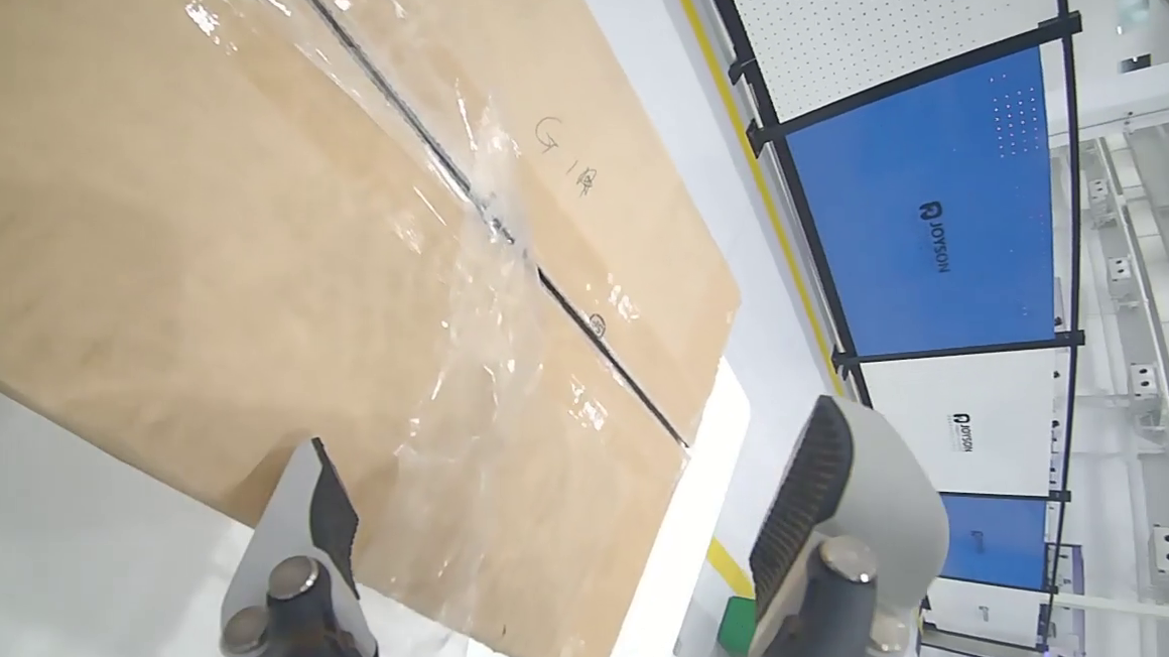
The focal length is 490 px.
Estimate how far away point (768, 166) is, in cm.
230.1
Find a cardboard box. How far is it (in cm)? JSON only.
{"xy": [209, 252], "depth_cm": 11.0}
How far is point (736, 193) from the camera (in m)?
2.094
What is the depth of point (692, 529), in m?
0.553
